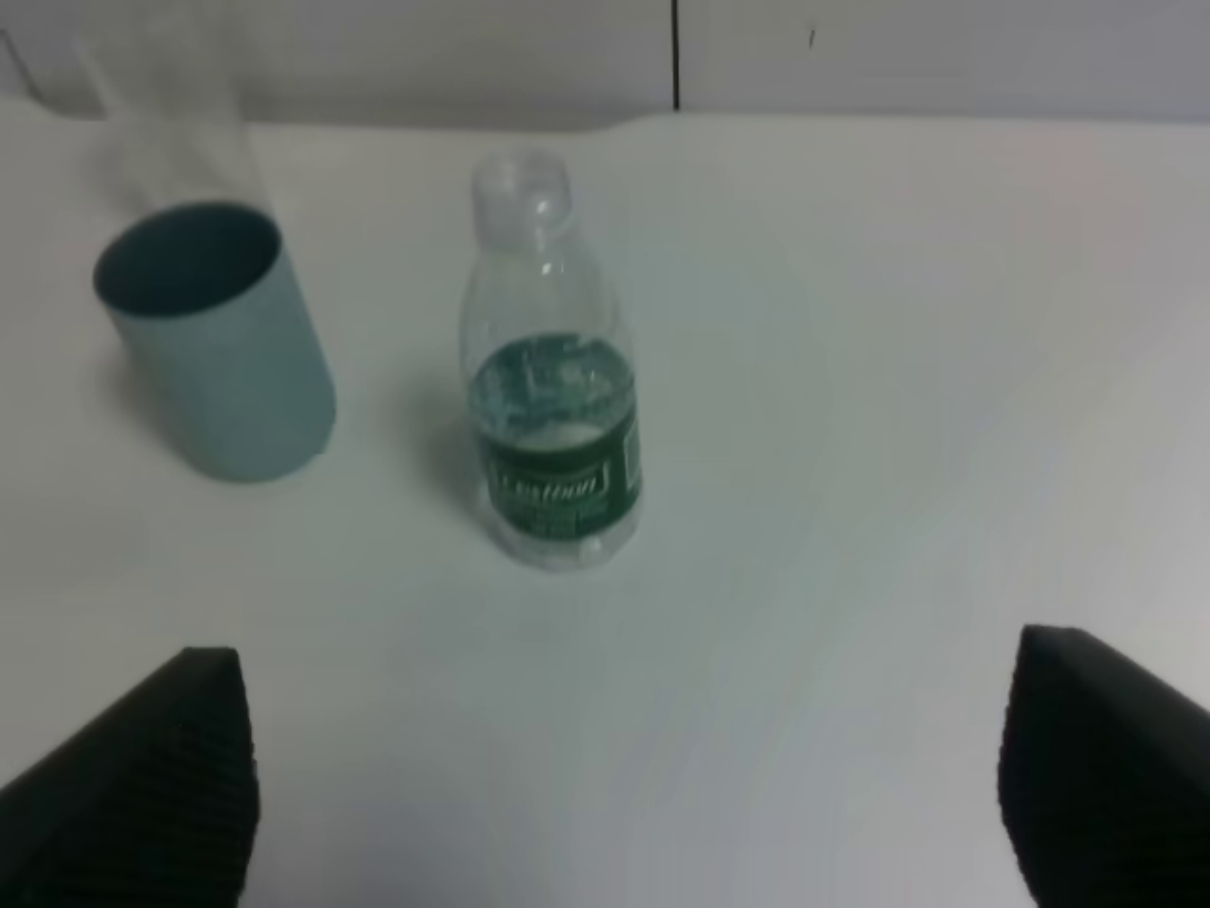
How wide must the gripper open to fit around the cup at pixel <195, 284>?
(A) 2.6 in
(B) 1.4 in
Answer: A
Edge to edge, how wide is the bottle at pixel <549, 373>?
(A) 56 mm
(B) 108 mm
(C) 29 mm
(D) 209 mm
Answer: A
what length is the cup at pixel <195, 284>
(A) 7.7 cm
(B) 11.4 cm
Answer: B
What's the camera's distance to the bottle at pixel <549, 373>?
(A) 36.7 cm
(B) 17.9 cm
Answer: A
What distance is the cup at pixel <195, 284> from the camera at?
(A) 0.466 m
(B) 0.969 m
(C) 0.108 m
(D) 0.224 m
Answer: A
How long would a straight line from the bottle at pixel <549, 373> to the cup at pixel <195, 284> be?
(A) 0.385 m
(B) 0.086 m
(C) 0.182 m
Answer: C
